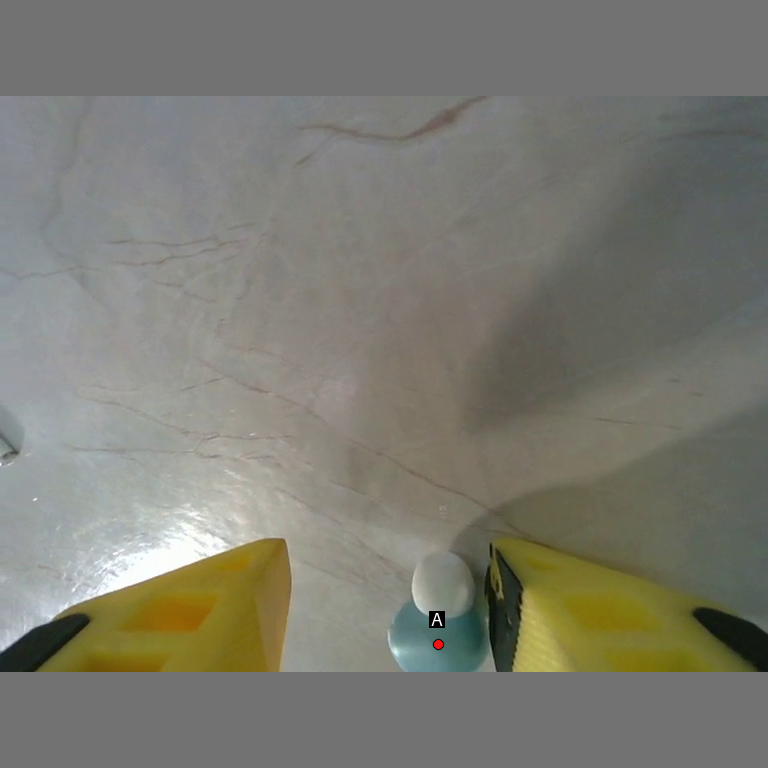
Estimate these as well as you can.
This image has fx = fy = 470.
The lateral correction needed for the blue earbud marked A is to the right.
